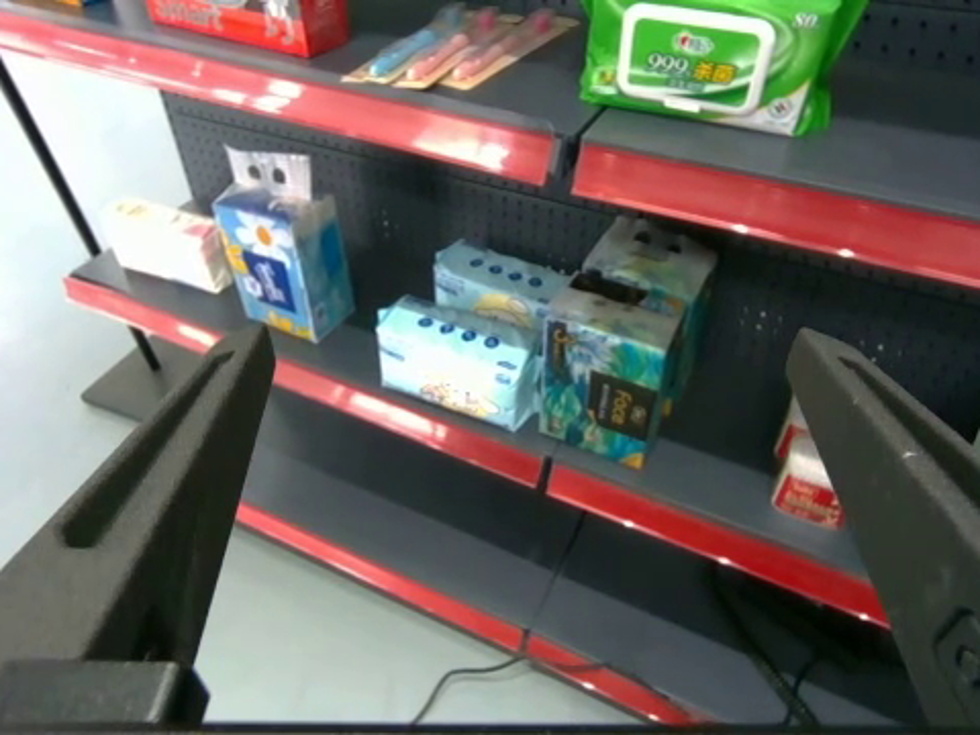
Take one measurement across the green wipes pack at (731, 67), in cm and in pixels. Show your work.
Physical size ≈ 18.7 cm
Endpoints: (586, 67), (829, 67)
Apparent size = 829 - 586 = 243 px
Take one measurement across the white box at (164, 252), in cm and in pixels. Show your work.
Physical size ≈ 11.2 cm
Endpoints: (158, 277), (177, 208)
Apparent size = √((177 - 158)² + (277 - 208)²) = 72 px
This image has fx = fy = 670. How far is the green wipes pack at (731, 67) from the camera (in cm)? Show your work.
Distance = focal length × physical size / apparent size = 670 × 18.7 / 243 = 51.6 cm
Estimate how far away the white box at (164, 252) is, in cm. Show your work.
Distance = focal length × physical size / apparent size = 670 × 11.2 / 72 = 104.2 cm
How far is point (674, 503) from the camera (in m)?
0.758
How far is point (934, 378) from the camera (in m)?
0.813
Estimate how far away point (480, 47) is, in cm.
65.5
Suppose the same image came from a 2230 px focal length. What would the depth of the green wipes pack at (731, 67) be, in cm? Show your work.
Distance = focal length × physical size / apparent size = 2230 × 18.7 / 243 = 171.6 cm
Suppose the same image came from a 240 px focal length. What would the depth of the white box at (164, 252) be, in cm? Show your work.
Distance = focal length × physical size / apparent size = 240 × 11.2 / 72 = 37.3 cm
